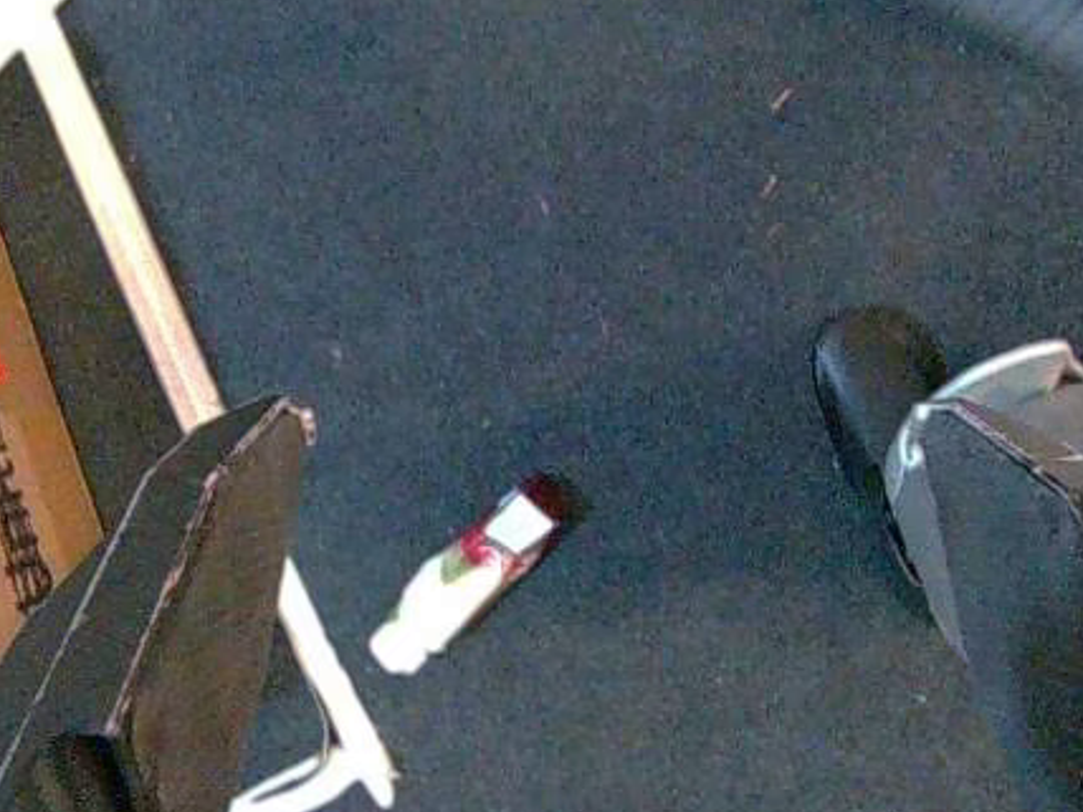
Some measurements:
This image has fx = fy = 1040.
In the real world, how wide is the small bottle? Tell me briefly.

Around 4 cm across.

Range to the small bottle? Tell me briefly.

About 64 cm.

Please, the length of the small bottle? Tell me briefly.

16 cm, roughly.

